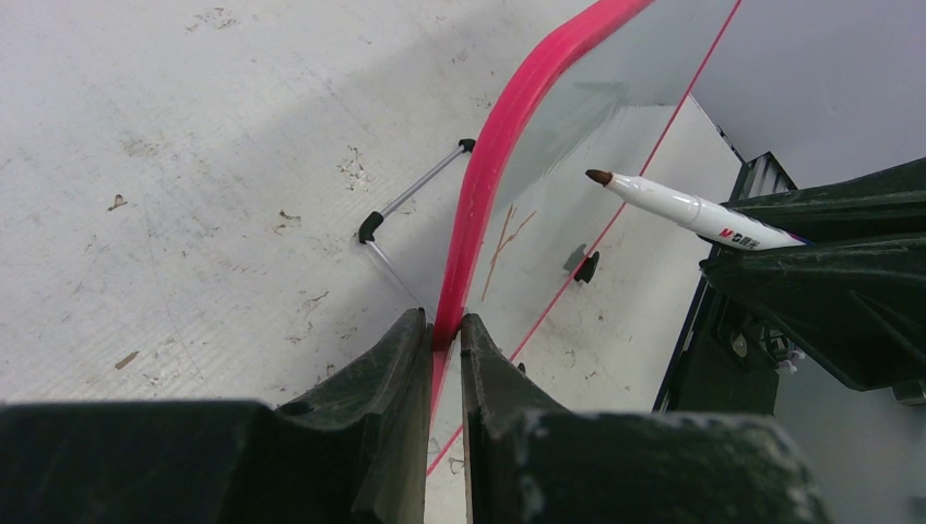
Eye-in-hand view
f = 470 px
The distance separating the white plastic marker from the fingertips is 9 centimeters.
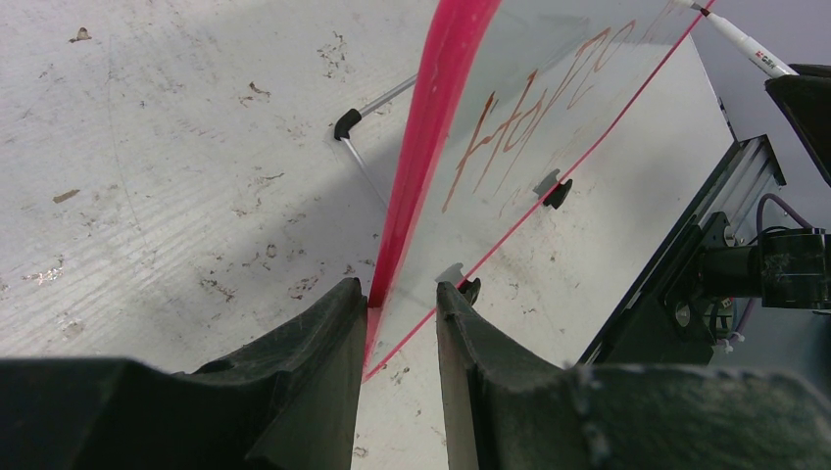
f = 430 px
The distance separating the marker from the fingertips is 31 centimeters.
